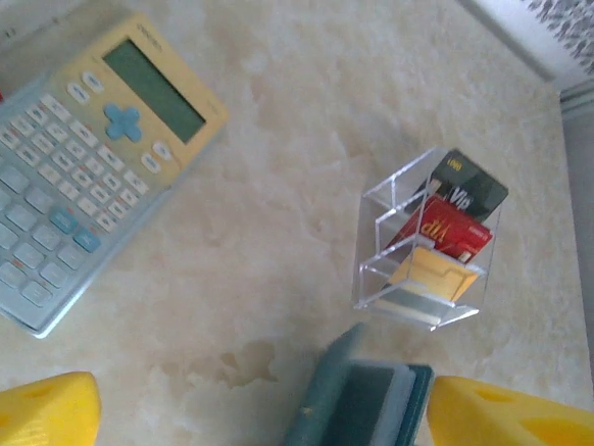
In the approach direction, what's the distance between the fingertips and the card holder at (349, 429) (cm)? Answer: Approx. 8 cm
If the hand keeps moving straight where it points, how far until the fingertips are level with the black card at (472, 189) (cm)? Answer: Approx. 23 cm
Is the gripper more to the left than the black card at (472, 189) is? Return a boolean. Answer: True
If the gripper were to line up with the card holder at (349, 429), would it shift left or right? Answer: Right
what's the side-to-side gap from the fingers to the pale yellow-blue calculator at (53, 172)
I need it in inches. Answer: 4 in to the left
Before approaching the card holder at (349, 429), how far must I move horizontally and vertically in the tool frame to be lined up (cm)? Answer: 5 cm to the right / 11 cm down
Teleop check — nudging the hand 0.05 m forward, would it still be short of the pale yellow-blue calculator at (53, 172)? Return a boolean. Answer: True
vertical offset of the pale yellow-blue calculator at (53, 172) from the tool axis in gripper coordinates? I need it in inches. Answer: 1 in up
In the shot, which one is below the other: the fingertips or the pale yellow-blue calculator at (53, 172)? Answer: The fingertips
